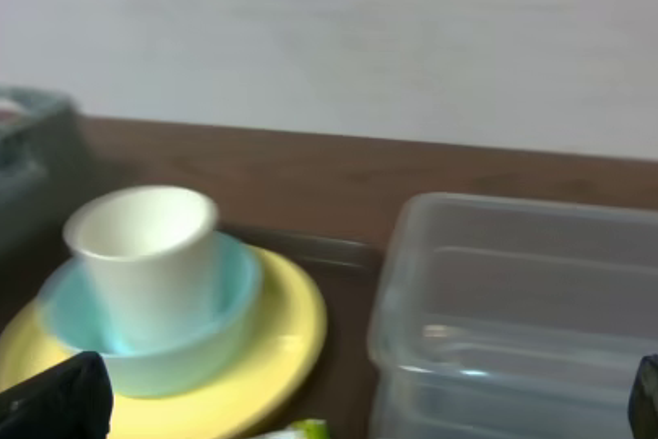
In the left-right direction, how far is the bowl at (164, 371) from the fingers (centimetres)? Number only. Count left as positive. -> 10.6
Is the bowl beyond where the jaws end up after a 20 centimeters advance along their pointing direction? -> No
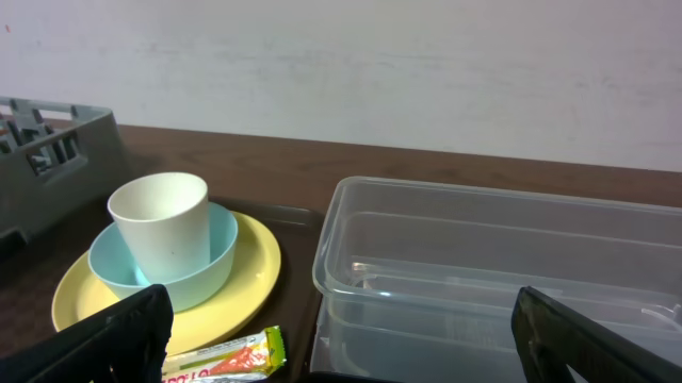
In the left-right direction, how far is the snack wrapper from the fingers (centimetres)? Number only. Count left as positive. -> 6.8
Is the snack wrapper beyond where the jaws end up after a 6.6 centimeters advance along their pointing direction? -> Yes
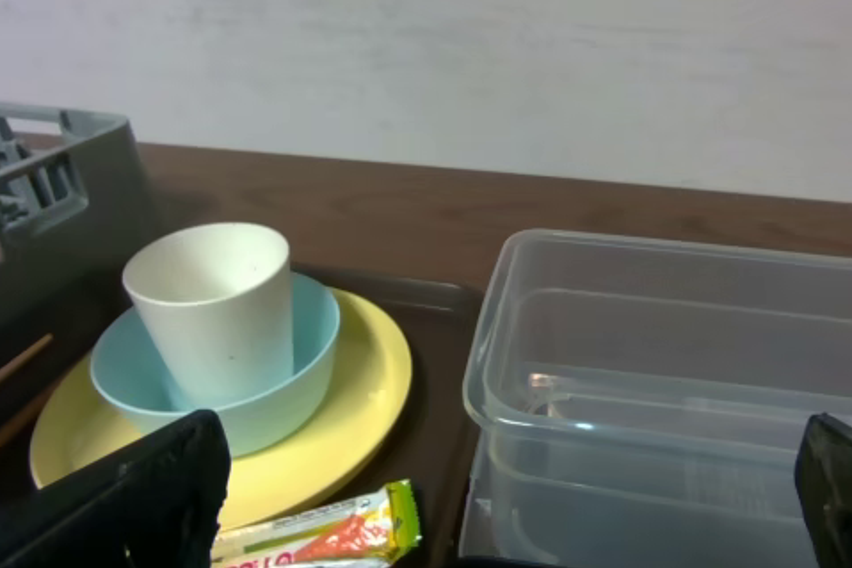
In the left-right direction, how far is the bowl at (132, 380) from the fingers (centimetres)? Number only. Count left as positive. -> 18.8
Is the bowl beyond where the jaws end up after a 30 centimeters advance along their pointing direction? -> No
